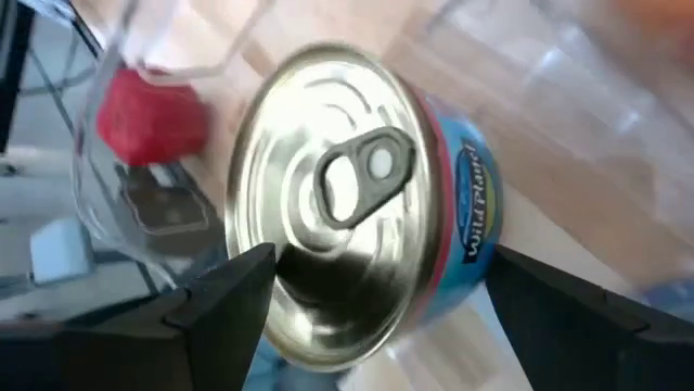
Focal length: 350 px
the round metal can relative to the jaws, all three axes please -> left: 0.6 centimeters; up: 2.5 centimeters; back: 0.8 centimeters
